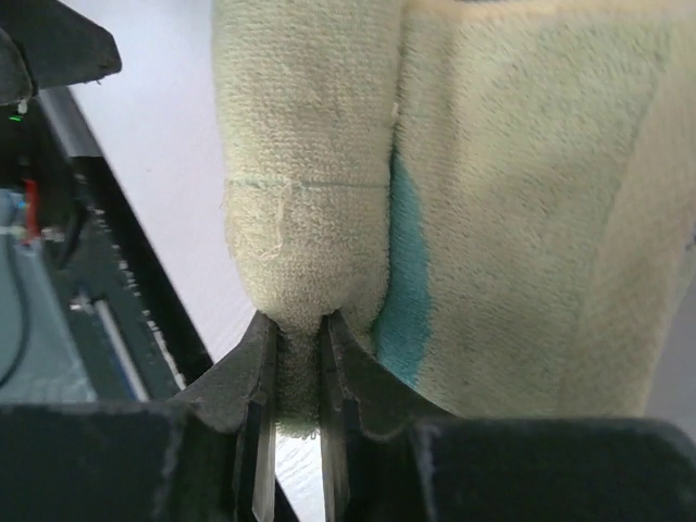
distance from camera to the spot at (12, 153) (inches)	12.3
the spot at (492, 438) depth value (inches)	1.3
the spot at (567, 250) distance to camera (inches)	4.8
